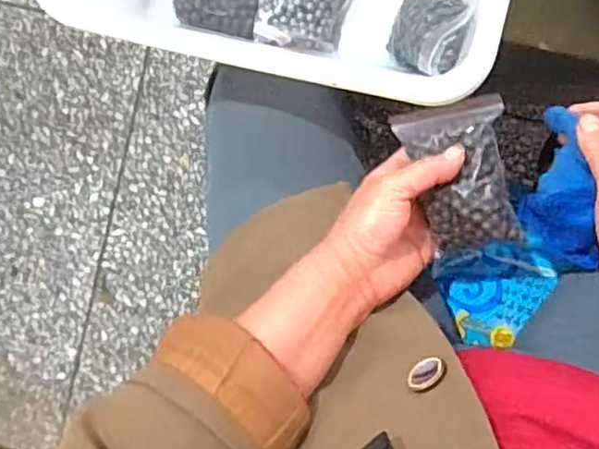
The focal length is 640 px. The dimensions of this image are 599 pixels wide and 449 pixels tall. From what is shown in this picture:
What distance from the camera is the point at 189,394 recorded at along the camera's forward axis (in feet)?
1.251

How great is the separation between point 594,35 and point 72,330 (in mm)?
945

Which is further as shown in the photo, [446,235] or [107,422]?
[446,235]

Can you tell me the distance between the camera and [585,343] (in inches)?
17.81

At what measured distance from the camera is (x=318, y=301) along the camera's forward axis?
0.422m

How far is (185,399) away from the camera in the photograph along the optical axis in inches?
14.97

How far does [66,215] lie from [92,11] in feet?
2.223

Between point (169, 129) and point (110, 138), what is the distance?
10.0 cm

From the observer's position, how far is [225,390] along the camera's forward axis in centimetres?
38.2

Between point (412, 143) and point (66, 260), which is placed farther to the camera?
point (66, 260)

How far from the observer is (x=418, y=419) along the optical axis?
0.356 metres

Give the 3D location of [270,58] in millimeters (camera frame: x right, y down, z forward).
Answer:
(-22, -138, 524)

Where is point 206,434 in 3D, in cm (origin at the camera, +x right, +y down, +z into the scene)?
(-4.7, 11.0, 37.2)

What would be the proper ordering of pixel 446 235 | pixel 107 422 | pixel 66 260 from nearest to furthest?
1. pixel 107 422
2. pixel 446 235
3. pixel 66 260

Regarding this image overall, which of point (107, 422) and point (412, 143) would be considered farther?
point (412, 143)

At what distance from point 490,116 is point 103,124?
2.665ft

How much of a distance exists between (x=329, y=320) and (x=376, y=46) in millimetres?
264

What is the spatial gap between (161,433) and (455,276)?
282mm

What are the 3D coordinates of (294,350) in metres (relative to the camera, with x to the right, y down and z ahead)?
(0.000, 0.075, 0.414)

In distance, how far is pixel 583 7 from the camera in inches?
19.92

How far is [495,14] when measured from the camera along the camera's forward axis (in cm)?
42.3

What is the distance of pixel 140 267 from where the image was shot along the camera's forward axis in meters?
1.111

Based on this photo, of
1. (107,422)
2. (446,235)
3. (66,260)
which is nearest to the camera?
(107,422)
